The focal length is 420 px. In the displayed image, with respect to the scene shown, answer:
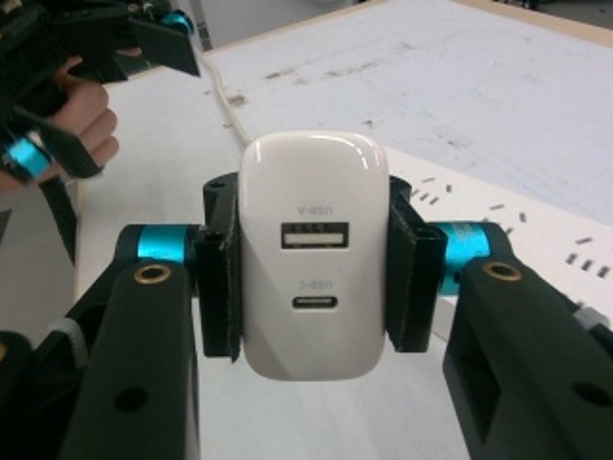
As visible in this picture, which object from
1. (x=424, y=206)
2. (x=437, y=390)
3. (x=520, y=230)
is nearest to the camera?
(x=437, y=390)

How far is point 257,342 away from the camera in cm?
9.6

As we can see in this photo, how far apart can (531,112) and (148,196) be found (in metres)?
0.32

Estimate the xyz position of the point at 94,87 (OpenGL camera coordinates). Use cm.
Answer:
(-12.8, 8.6, -24.0)

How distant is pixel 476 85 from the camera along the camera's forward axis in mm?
398

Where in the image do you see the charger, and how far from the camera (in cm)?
[311,253], 8.9 cm

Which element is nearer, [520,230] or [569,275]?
[569,275]

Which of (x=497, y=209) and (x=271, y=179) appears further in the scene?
(x=497, y=209)

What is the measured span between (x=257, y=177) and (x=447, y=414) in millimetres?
149

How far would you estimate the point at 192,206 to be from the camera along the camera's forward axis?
319 millimetres

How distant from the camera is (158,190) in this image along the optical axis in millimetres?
342

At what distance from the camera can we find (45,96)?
0.737ft

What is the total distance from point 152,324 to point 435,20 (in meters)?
0.58

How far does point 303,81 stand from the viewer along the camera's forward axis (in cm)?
46.0

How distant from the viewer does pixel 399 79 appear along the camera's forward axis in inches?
16.84

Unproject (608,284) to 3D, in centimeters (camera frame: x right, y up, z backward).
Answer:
(12.8, -2.3, -18.9)

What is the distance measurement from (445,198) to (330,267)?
171mm

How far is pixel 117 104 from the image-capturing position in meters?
0.49
